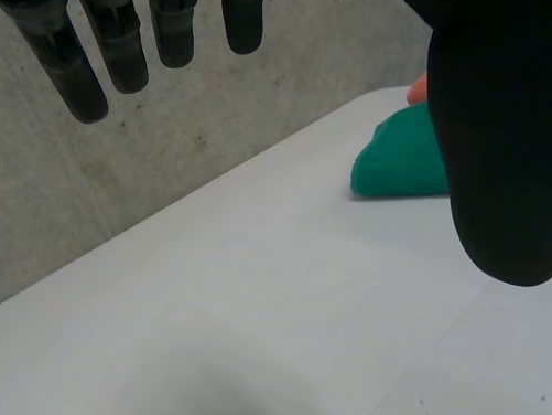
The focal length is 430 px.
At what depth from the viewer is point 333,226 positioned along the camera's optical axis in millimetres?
461

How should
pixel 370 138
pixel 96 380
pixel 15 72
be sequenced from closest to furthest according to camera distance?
1. pixel 96 380
2. pixel 15 72
3. pixel 370 138

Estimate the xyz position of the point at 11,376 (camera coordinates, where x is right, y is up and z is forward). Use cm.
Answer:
(-25.9, -16.6, 40.6)

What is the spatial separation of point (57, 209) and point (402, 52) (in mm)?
846

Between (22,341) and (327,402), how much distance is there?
377 mm

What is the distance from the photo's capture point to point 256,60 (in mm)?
808

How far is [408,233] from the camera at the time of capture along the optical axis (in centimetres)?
40.3

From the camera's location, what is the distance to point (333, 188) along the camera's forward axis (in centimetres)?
55.6

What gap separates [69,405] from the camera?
33.8 cm

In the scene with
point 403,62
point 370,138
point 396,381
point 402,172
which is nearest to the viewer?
point 396,381

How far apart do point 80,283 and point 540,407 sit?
520 millimetres

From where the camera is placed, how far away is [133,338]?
39.7 centimetres

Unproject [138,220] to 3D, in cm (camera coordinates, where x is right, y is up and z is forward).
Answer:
(-22.9, -2.1, 71.1)

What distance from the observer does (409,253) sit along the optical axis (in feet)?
1.235

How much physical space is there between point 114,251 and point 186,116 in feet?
0.860

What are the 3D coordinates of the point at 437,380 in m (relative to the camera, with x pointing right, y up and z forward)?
(0.095, -0.101, 0.254)

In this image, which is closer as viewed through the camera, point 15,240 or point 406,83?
point 15,240

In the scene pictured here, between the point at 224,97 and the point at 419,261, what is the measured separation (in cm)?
52.7

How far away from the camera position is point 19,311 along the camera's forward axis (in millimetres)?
546

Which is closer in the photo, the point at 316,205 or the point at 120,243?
the point at 316,205

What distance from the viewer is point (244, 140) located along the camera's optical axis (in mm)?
817

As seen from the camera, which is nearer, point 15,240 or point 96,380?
point 96,380

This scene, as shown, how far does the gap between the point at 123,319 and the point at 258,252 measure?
156 millimetres
